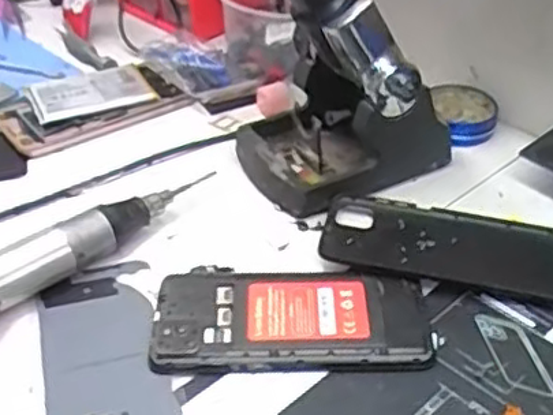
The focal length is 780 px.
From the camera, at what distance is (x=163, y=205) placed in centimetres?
53.1

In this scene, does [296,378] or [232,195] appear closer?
[296,378]

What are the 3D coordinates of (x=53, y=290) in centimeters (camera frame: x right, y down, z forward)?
(-13.3, 5.0, 47.6)

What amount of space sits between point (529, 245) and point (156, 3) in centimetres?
46.2

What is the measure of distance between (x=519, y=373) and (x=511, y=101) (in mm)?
269

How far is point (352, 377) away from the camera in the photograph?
42.1 cm

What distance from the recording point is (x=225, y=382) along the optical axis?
0.42 m

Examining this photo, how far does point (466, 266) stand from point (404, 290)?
48mm

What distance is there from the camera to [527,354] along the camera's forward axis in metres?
0.44

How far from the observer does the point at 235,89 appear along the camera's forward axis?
26.13 inches

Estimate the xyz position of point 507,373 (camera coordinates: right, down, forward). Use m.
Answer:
(0.127, 0.091, 0.426)

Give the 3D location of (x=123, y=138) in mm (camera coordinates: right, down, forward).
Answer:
(-121, -55, 626)

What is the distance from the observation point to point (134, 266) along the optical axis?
50.1 cm

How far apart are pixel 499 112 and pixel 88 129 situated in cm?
32.7

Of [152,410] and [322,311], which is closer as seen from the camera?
[152,410]

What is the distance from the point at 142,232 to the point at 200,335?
105mm

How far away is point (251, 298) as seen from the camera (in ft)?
1.50

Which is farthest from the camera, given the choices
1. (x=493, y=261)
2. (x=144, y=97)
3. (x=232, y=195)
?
(x=144, y=97)

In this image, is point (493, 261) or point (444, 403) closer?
point (444, 403)

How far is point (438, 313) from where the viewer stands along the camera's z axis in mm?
462

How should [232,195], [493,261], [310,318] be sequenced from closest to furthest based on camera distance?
[310,318] < [493,261] < [232,195]

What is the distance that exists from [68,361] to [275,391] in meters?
0.11

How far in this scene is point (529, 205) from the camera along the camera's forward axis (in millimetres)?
574
